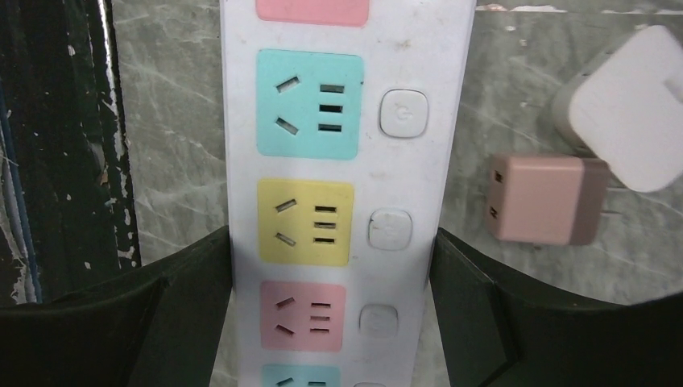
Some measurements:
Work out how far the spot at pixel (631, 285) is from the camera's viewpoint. 192mm
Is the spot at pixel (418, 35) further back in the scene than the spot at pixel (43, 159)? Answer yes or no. No
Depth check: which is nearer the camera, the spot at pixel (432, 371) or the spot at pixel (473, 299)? The spot at pixel (473, 299)
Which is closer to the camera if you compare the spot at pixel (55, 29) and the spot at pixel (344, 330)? The spot at pixel (344, 330)
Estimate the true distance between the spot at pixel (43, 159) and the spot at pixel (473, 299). 226mm
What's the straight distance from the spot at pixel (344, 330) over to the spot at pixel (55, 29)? 201mm
